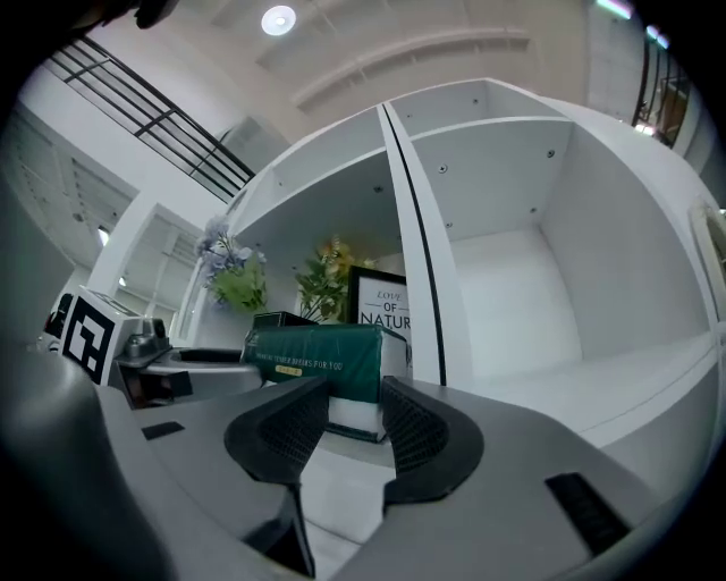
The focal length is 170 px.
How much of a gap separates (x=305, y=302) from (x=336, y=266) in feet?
0.311

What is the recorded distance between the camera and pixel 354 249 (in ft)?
1.303

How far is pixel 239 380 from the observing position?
116 millimetres

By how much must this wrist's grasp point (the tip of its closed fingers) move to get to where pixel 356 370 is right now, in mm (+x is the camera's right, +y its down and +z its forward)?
(3, 0, 0)

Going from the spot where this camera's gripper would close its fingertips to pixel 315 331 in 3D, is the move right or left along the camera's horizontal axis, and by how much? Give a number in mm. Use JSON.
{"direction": "left", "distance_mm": 30}

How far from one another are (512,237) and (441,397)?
0.396 meters

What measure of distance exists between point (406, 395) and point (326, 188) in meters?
0.294

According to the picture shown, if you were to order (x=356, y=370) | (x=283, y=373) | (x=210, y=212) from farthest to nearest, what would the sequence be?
(x=210, y=212) → (x=283, y=373) → (x=356, y=370)

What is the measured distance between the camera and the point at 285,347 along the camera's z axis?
134mm

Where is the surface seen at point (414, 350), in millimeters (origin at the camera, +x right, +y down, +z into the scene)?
(31, 36, 96)

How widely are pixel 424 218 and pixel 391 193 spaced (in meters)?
0.169

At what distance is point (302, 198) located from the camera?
271 millimetres

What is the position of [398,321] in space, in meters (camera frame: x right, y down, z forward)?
(0.061, 0.054, 0.279)

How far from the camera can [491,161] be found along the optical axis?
7.17 inches

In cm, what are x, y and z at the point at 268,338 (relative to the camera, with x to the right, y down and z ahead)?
(-8.8, 4.6, 14.6)

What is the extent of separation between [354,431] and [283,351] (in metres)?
0.085

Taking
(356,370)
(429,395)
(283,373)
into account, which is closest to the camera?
(429,395)

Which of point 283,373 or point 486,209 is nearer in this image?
point 283,373

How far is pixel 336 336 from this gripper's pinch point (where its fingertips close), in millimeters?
25

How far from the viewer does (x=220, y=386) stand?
0.102 metres

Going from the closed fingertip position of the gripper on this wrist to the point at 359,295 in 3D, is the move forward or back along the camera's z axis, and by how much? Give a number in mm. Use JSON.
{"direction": "forward", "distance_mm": 165}

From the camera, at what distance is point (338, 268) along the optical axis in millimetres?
318

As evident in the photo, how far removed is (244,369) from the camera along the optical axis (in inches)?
4.74

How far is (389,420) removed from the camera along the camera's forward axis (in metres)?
0.093

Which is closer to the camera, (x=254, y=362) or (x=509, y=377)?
(x=254, y=362)

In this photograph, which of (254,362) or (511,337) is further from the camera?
(511,337)

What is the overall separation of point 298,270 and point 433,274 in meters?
0.457
